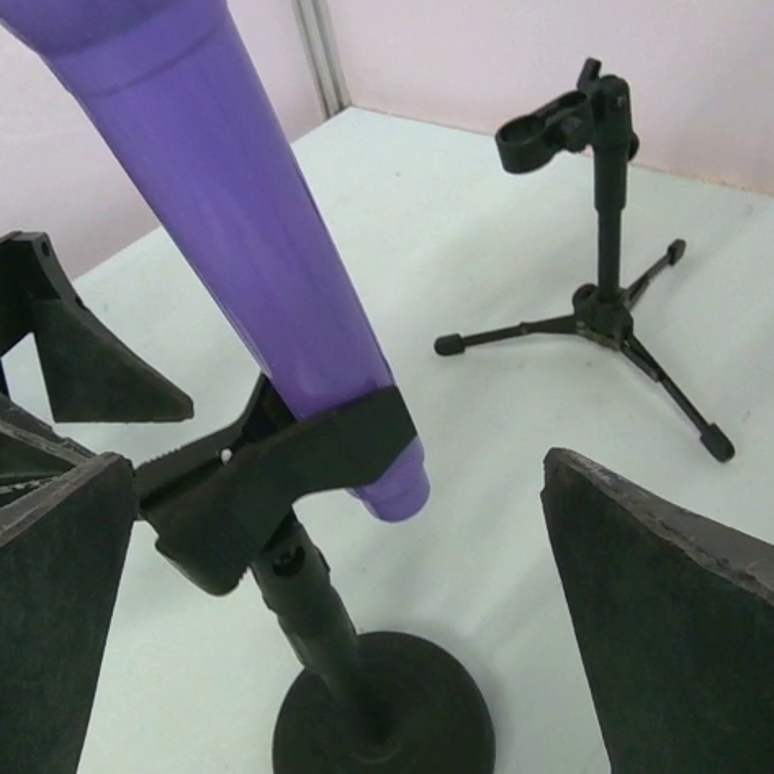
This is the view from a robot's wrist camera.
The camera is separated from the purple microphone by 12 centimeters.
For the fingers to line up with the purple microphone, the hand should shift 3 centimeters to the left.
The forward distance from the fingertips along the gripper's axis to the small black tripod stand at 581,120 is 26 centimeters.
